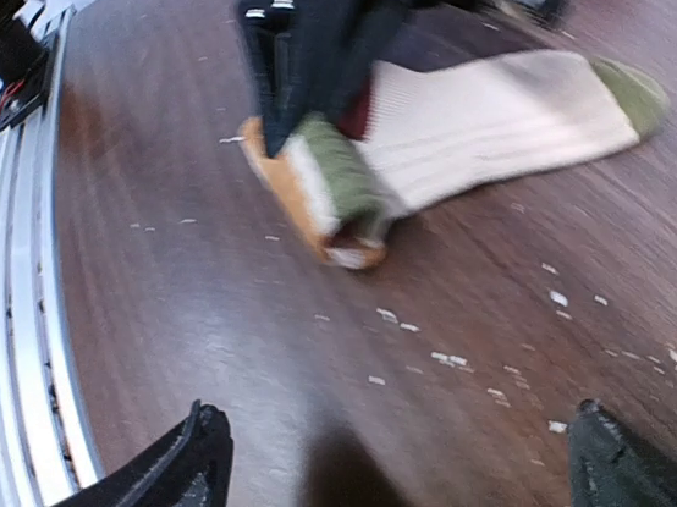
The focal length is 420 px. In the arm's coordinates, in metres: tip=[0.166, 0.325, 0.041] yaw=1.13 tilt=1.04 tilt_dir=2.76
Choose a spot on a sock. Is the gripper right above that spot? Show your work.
Sock: pixel (462, 127)
Going straight down, the gripper lands at: (407, 440)
Gap right in the picture ≈ 0.029 m
Gap up in the picture ≈ 0.126 m
Picture right, in the arm's axes = (cos(yaw), sin(yaw)) = (cos(1.13), sin(1.13)) = (0.427, 0.904)
Picture up, in the arm's axes = (-sin(yaw), cos(yaw)) = (-0.904, 0.427)
Move = gap right × picture right + gap up × picture up = 0.029 × (0.427, 0.904) + 0.126 × (-0.904, 0.427) = (-0.102, 0.080) m
New position = tip + move = (0.166, 0.325) + (-0.102, 0.080) = (0.064, 0.405) m
Distance to move = √((-0.102)² + 0.080²) = 0.130 m
Lined up (within 0.02 m)? 0.130 ≥ 0.02, so no
